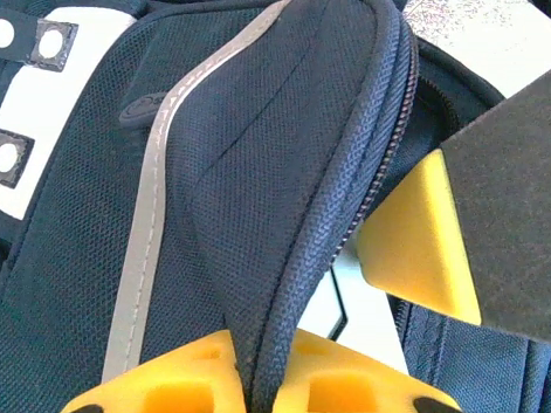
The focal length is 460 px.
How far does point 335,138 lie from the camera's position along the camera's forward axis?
83 millimetres

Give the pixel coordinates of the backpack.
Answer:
[221,136]

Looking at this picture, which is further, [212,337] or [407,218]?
[407,218]

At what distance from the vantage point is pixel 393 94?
8.4cm

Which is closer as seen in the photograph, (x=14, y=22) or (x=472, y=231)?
(x=472, y=231)

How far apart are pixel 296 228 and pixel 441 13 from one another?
1.091 ft

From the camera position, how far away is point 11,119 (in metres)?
0.22

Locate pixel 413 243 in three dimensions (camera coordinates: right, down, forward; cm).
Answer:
(3.0, 0.8, 10.3)

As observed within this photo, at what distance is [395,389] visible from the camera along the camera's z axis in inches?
2.68

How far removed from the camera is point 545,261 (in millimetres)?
84

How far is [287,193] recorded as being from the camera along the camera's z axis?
3.36 inches

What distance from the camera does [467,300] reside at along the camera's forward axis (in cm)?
9.1

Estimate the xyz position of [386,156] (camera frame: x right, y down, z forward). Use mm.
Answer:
(20, -9, 83)

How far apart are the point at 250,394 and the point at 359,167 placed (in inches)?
1.61

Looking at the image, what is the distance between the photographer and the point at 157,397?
6.9 cm

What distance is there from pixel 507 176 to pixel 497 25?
31.7cm

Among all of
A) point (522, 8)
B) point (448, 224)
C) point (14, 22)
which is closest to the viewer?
point (448, 224)
